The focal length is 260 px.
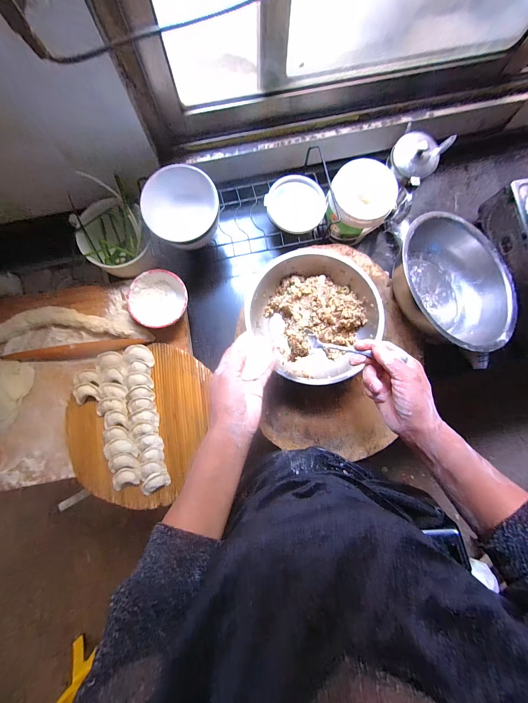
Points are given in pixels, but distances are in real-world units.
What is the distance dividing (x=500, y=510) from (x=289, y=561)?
0.827 ft

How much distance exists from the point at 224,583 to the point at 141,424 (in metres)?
0.35

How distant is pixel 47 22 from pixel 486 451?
1929 mm

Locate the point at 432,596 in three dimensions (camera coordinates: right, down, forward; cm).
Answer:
(12.2, 17.8, 18.8)

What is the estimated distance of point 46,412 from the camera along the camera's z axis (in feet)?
1.75

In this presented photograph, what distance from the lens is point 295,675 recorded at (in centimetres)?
15.9

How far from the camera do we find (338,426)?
506mm

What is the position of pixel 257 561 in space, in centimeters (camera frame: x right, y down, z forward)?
(-0.6, 18.8, 23.2)

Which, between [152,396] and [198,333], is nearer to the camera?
[152,396]

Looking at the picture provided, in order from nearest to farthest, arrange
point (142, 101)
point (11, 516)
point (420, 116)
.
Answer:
point (142, 101)
point (420, 116)
point (11, 516)

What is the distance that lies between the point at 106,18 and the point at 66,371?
54.6 centimetres

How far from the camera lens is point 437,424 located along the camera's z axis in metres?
0.31

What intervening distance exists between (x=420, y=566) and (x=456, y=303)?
1.823 ft

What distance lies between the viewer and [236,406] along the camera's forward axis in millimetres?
315

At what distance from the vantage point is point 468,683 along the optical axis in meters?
0.15

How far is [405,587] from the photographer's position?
193 millimetres

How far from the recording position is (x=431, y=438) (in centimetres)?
30.8

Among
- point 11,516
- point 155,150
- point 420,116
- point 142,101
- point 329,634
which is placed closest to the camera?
point 329,634

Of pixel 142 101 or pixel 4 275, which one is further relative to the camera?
pixel 4 275

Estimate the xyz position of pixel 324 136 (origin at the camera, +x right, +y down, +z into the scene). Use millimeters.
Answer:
(124, -443, 532)

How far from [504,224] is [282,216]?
484 mm

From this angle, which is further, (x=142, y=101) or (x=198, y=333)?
(x=198, y=333)

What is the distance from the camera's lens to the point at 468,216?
2.069 ft
